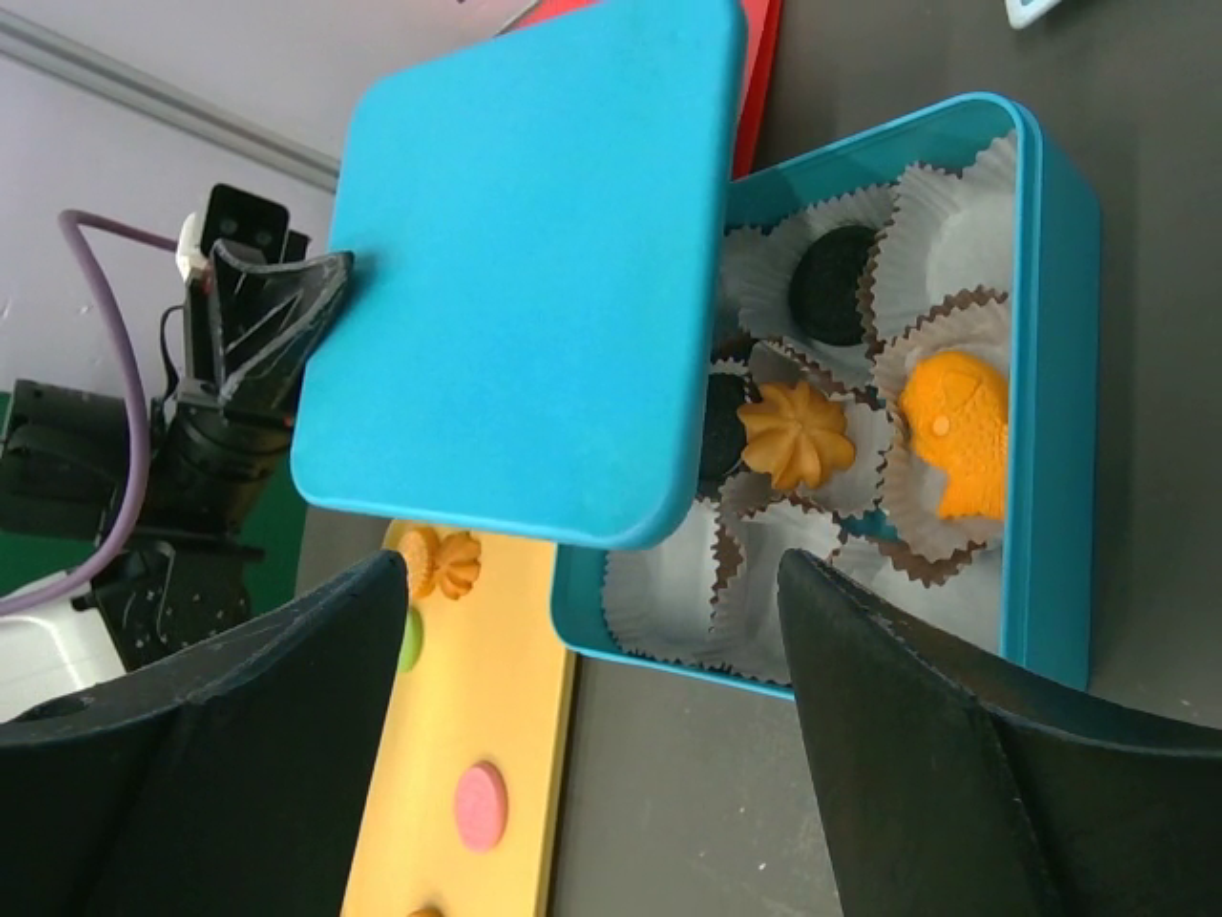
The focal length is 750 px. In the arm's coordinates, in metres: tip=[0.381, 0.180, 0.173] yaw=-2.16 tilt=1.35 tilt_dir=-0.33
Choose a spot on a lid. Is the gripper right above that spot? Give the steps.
Lid: at (506, 377)
Going straight down, the gripper lands at: (945, 637)
Error right in the image ≈ -0.076 m
Error up in the image ≈ 0.080 m
Image right, in the arm's axes = (cos(yaw), sin(yaw)) = (cos(-2.16), sin(-2.16)) = (-0.556, -0.831)
Image up, in the arm's axes = (-sin(yaw), cos(yaw)) = (0.831, -0.556)
Move = error right × image right + error up × image up = -0.076 × (-0.556, -0.831) + 0.080 × (0.831, -0.556) = (0.109, 0.019) m
Target = tip + move = (0.381, 0.180) + (0.109, 0.019) = (0.490, 0.199) m
Length of the move = √(0.109² + 0.019²) = 0.111 m
Lined up (within 0.02 m)? 0.111 ≥ 0.02, so no
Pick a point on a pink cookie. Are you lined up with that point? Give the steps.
Pink cookie: at (482, 801)
Going straight down, the gripper lands at: (945, 637)
Error right in the image ≈ -0.265 m
Error up in the image ≈ -0.063 m
Image right, in the arm's axes = (cos(yaw), sin(yaw)) = (cos(-2.16), sin(-2.16)) = (-0.556, -0.831)
Image up, in the arm's axes = (-sin(yaw), cos(yaw)) = (0.831, -0.556)
Move = error right × image right + error up × image up = -0.265 × (-0.556, -0.831) + (-0.063) × (0.831, -0.556) = (0.095, 0.255) m
Target = tip + move = (0.381, 0.180) + (0.095, 0.255) = (0.476, 0.435) m
Length of the move = √(0.095² + 0.255²) = 0.272 m
Lined up (within 0.02 m)? 0.272 ≥ 0.02, so no
